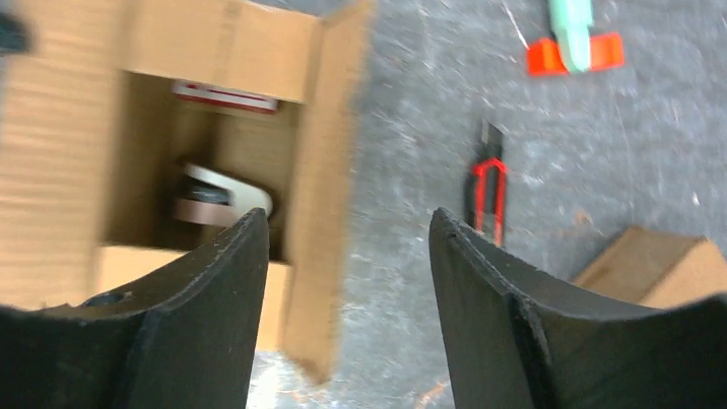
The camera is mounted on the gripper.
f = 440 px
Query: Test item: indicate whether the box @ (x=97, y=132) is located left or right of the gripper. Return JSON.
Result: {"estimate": "left"}
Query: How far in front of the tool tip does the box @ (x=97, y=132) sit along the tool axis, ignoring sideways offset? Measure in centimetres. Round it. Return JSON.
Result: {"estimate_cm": 6}
